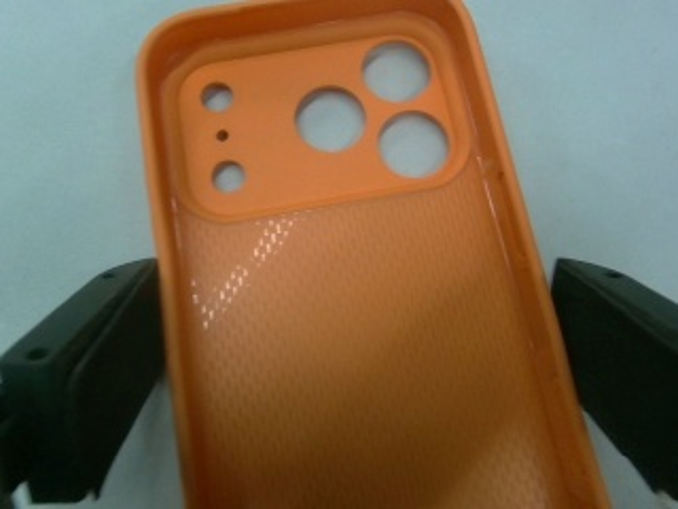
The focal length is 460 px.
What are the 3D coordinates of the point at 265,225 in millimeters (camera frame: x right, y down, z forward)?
(-15, -6, 92)

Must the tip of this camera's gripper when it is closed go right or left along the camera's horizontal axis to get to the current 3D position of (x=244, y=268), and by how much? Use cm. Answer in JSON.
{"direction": "left", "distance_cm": 2.1}

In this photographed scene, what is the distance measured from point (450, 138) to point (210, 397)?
0.072 m

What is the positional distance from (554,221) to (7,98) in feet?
0.449

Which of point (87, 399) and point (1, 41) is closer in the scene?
point (87, 399)

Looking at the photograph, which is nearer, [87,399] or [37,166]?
[87,399]

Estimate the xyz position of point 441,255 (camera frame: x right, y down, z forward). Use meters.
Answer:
(0.020, 0.000, 0.093)

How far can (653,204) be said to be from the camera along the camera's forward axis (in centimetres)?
11.3

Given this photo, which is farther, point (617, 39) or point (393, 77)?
point (617, 39)

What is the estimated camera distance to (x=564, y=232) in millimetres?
110

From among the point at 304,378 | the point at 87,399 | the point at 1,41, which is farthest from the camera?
the point at 1,41

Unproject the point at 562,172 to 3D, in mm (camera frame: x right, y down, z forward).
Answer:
(53, -20, 114)

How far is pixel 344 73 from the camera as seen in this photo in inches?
3.95

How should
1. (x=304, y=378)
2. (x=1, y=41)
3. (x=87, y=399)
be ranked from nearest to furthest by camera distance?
(x=87, y=399)
(x=304, y=378)
(x=1, y=41)

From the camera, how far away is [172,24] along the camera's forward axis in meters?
0.091

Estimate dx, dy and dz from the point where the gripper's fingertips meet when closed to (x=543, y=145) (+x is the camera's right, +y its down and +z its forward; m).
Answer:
(0.047, -0.034, 0.001)

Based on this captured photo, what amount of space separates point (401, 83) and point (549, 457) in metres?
0.081

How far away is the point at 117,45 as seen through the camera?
115 mm

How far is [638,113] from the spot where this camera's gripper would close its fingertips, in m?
0.084

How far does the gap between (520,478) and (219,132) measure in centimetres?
8.9

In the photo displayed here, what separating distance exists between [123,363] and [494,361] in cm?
6.7

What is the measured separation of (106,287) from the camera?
0.247ft

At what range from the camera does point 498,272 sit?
9.2 centimetres

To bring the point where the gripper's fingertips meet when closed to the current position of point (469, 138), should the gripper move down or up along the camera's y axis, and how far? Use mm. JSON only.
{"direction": "up", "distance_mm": 31}

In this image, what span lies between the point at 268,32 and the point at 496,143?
0.054 metres

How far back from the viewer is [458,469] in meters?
0.085

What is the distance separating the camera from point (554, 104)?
0.118 metres
